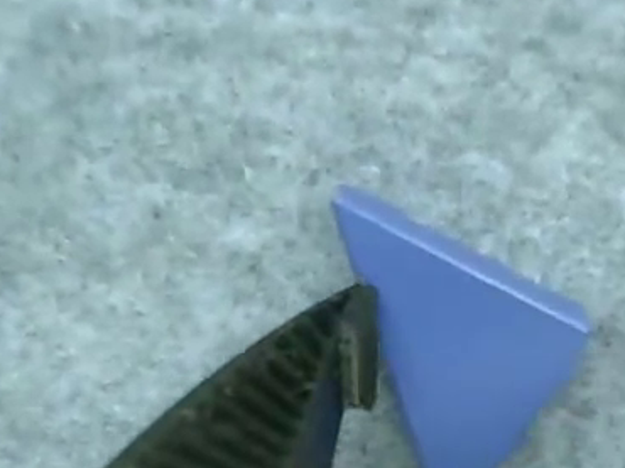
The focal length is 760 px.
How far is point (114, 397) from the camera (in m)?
0.14
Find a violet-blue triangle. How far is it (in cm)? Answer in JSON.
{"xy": [458, 350], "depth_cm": 11.9}
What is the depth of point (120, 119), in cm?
12.2
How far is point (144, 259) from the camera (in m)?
0.13
